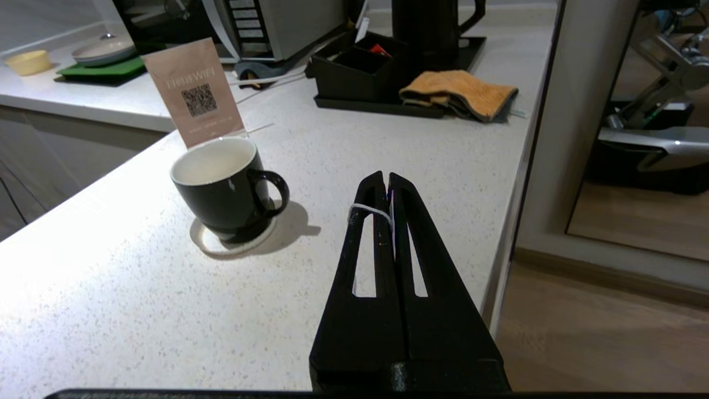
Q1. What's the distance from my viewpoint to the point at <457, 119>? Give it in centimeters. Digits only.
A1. 56.2

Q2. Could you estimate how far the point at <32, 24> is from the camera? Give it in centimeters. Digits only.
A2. 131.1

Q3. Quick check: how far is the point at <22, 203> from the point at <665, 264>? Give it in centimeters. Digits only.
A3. 233.7

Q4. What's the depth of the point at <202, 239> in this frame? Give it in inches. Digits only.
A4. 16.9

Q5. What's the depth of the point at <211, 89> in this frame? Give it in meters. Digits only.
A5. 0.561

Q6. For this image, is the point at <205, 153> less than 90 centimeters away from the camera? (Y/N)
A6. Y.

